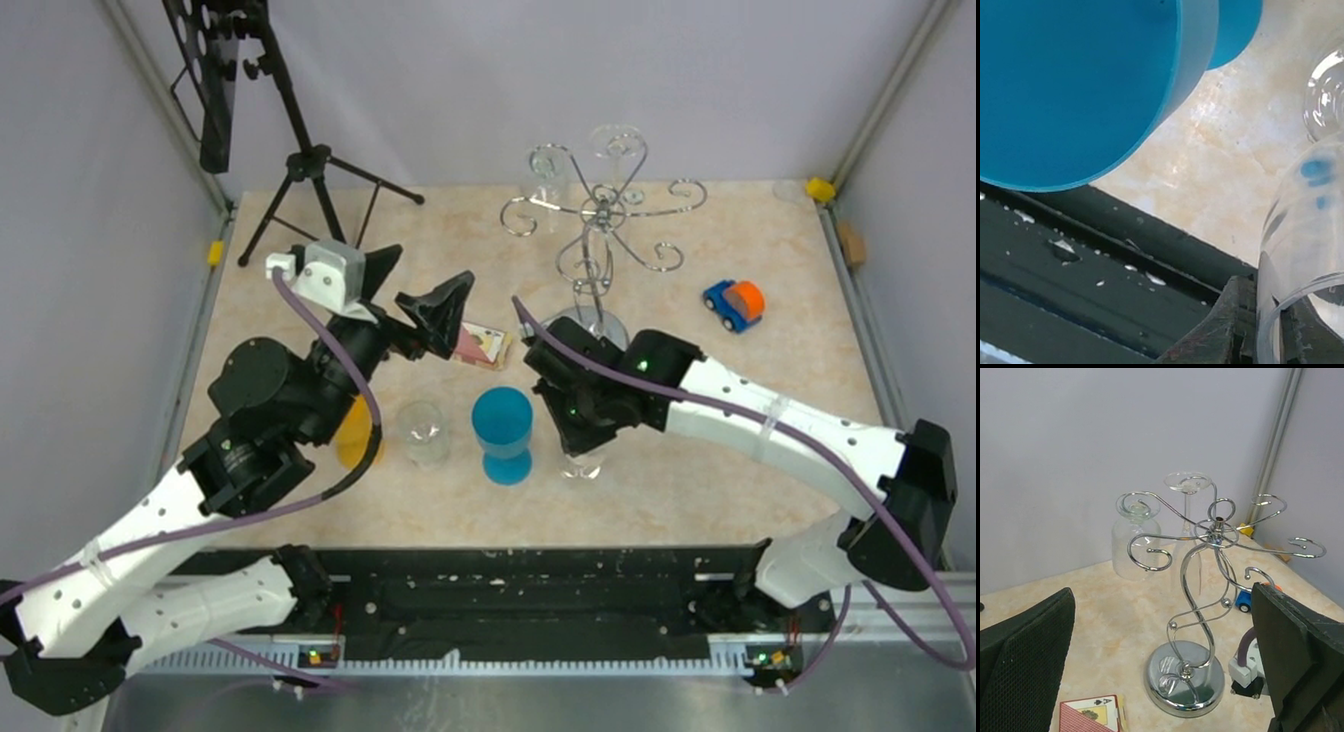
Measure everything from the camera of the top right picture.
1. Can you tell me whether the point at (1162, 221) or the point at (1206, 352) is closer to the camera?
The point at (1206, 352).
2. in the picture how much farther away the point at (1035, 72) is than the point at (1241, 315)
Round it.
Around 5 centimetres.
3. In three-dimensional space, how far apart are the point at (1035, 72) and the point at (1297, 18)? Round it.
Around 15 centimetres.
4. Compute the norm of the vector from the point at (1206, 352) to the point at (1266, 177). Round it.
Around 21 centimetres.
